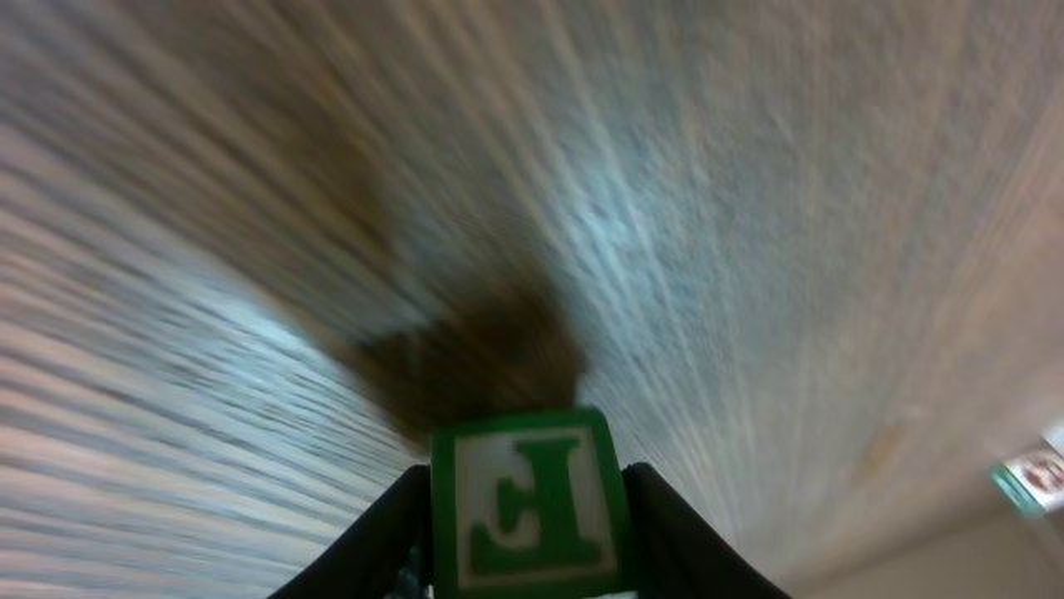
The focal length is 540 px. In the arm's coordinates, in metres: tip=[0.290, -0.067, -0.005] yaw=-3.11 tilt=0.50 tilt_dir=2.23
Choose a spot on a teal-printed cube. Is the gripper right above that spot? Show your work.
Teal-printed cube: at (529, 504)
Where the gripper would land: (511, 440)
Offset right in the picture ≈ -0.002 m
Offset up in the picture ≈ 0.013 m (measured in the arm's xy plane; from this camera angle, the point appears below the landing spot)
Picture right, in the arm's axes = (cos(yaw), sin(yaw)) = (cos(-3.11), sin(-3.11)) = (-1.000, -0.032)
Picture up, in the arm's axes = (-sin(yaw), cos(yaw)) = (0.032, -1.000)
Move = offset right · picture right + offset up · picture up = -0.002 · (-1.000, -0.032) + 0.013 · (0.032, -1.000) = (0.002, -0.013) m
New position = tip + move = (0.290, -0.067) + (0.002, -0.013) = (0.292, -0.080) m
Length of the move = √(0.002² + (-0.013)²) = 0.013 m
Lined up (within 0.02 m)? 0.013 < 0.02, so yes
